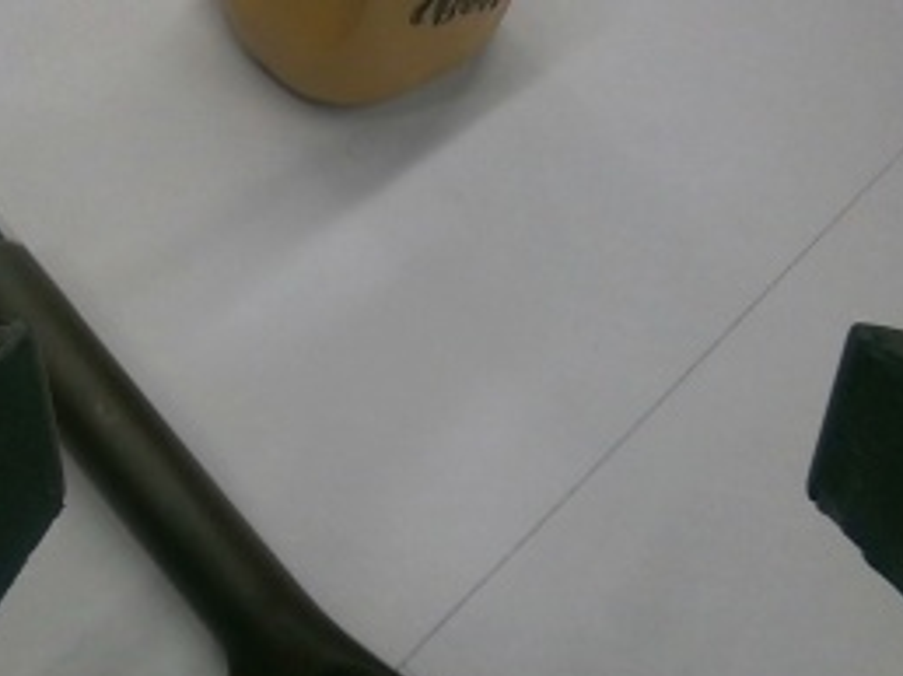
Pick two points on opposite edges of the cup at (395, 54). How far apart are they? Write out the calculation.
Actual size ≈ 6.2 cm
Endpoints: (246, 54), (477, 54)
Apparent size = 477 - 246 = 231 px
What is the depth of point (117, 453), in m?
0.148
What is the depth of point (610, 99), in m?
0.227
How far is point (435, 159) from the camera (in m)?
0.206
